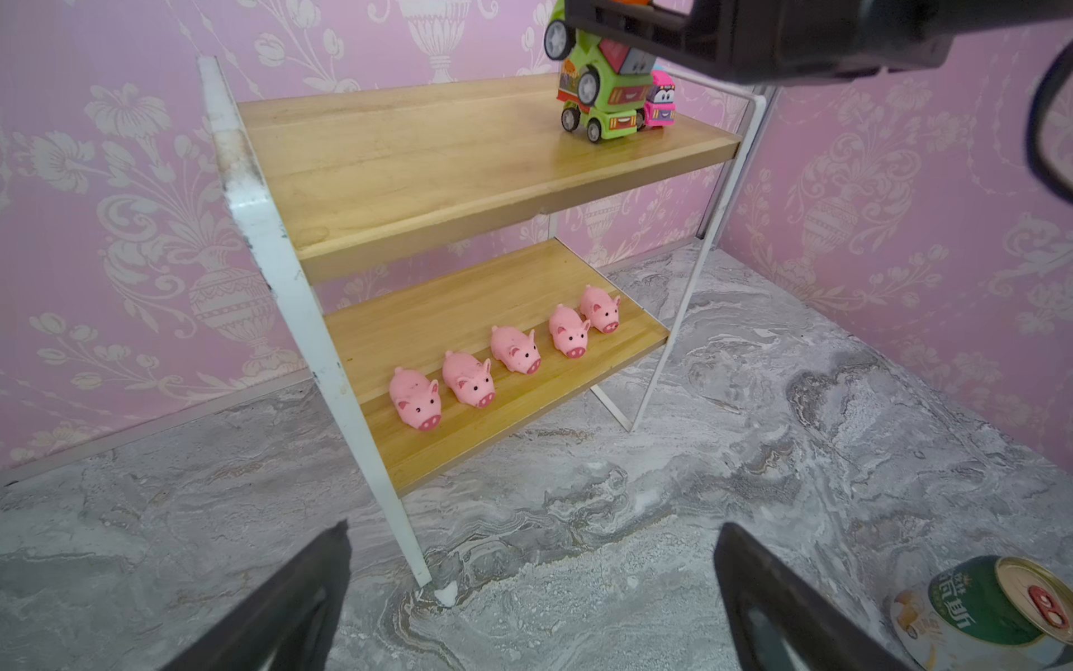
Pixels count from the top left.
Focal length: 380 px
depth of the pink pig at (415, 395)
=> Around 10.8 in.
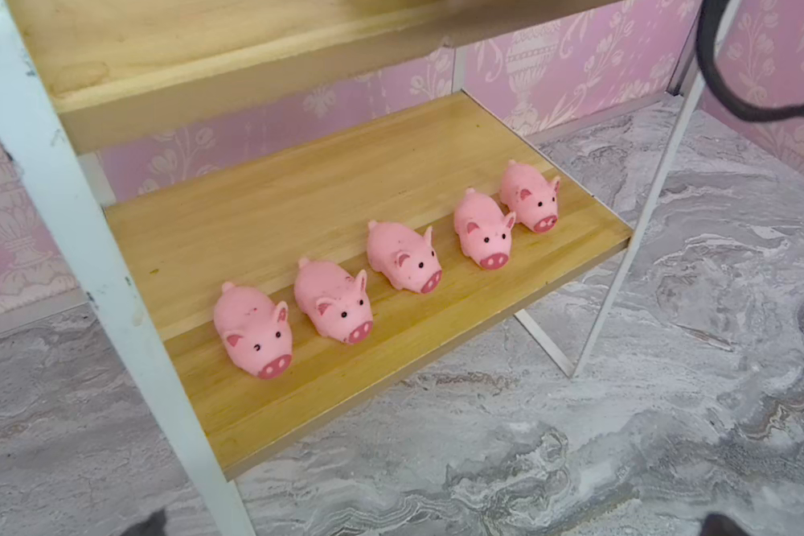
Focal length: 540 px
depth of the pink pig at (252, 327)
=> Around 10.3 in.
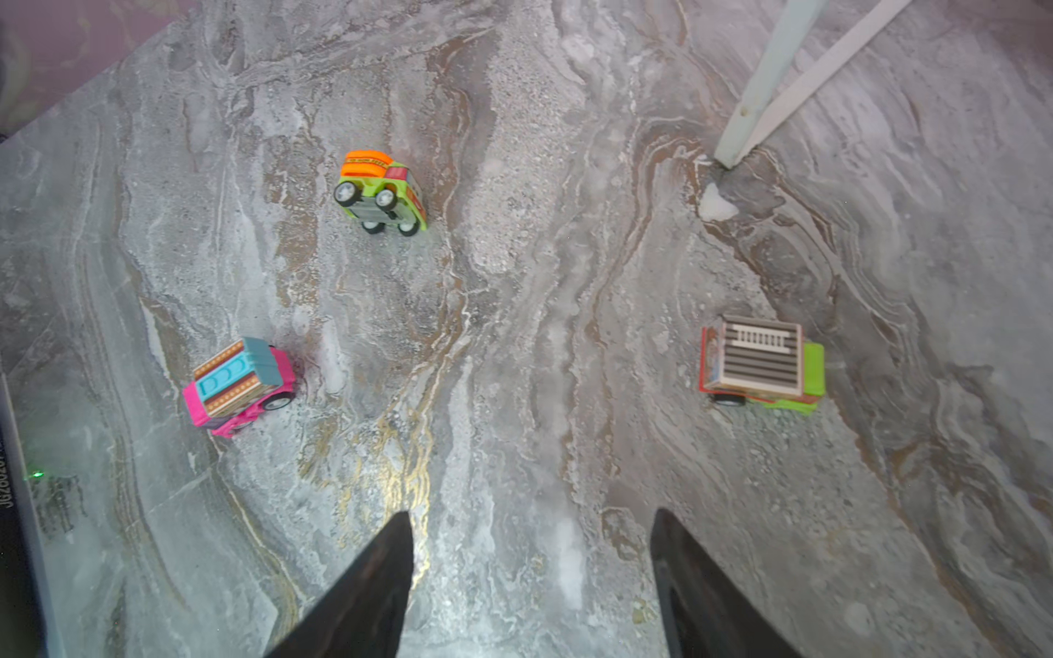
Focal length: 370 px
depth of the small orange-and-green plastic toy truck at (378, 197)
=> Around 7.5 in.
